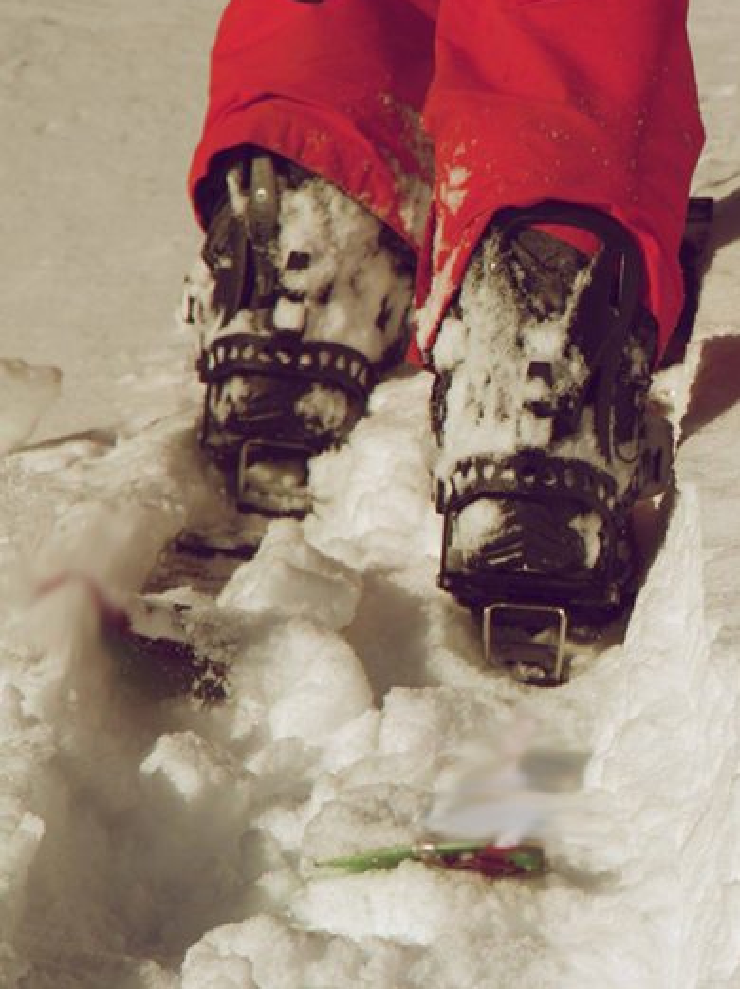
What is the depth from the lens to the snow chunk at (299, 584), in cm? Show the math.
Edges: (257, 550), (348, 626)
Actual size across the line of sight ≈ 7.2 cm
Size in the image = √((348 - 257)² + (626 - 550)²) = 119 px
Focal length ≈ 5230 px
Depth = focal length · actual size / size in the image = 5230 · 7.2 / 119 = 316.4 cm
